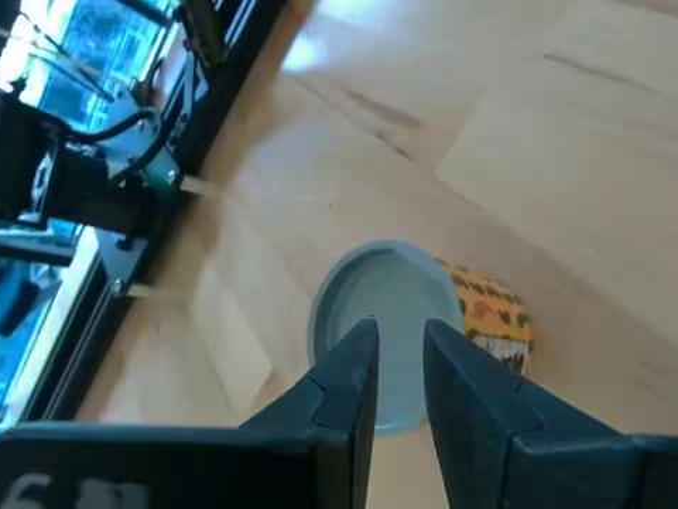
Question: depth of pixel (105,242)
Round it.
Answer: About 43 cm

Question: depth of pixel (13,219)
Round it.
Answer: About 31 cm

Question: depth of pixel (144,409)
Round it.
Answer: About 38 cm

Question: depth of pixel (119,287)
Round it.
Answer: About 39 cm

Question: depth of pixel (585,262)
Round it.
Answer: About 16 cm

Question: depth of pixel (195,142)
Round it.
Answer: About 38 cm

